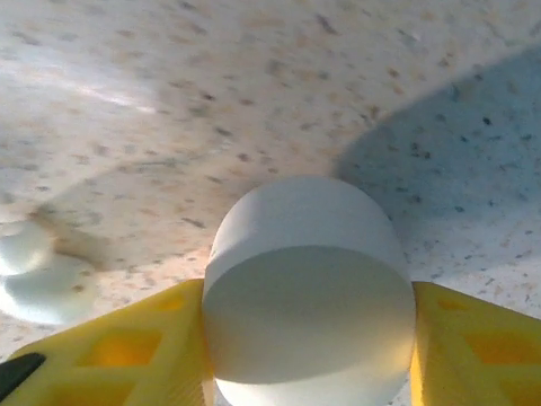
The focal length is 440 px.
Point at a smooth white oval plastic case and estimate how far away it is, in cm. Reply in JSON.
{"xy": [309, 307], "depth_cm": 7.8}
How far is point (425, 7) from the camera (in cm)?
8.0
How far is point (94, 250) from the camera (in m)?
0.11
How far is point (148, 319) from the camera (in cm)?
7.4
